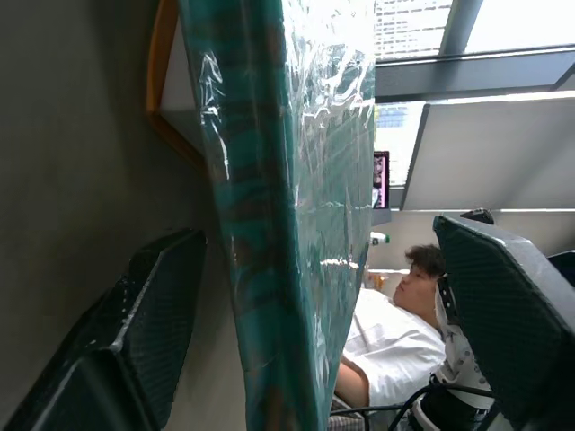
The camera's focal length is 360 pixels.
> What's the distance from my viewpoint to point <228, 72>?
About 7.0 centimeters
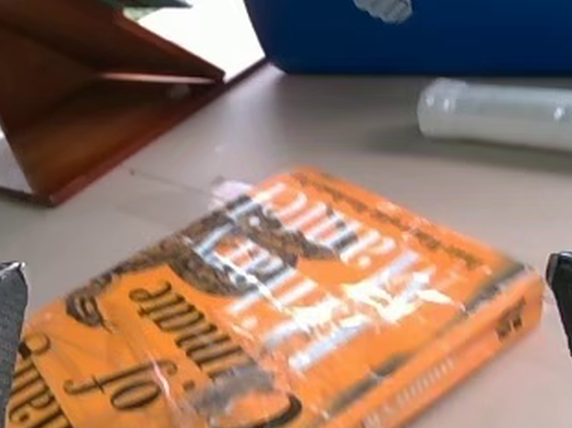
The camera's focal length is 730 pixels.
> What's the distance from my viewpoint to point <263, 63>?
About 55.1 centimeters
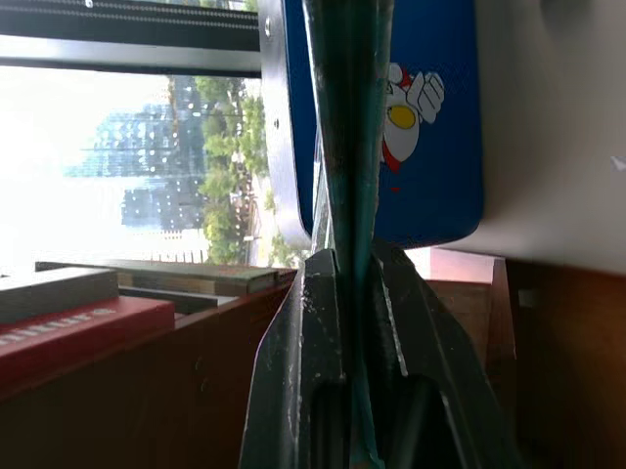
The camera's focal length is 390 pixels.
> What's the distance from my viewpoint to point <462, 355>?
About 6.3 centimeters
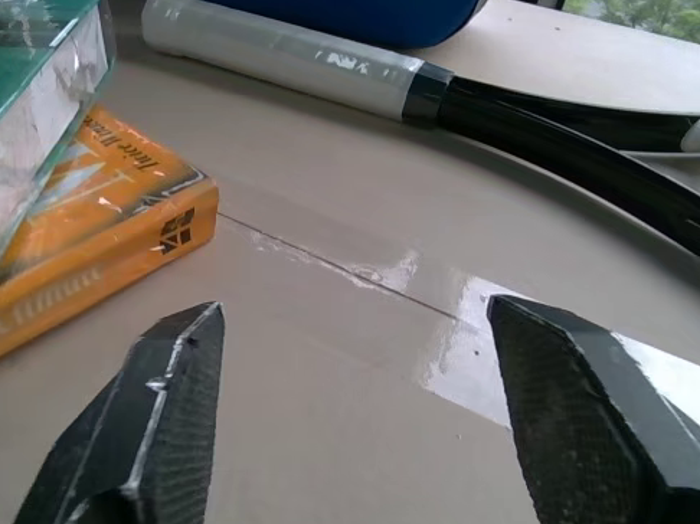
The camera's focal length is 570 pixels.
> What's the distance from my viewpoint to point <25, 292>?
About 14.2 centimeters
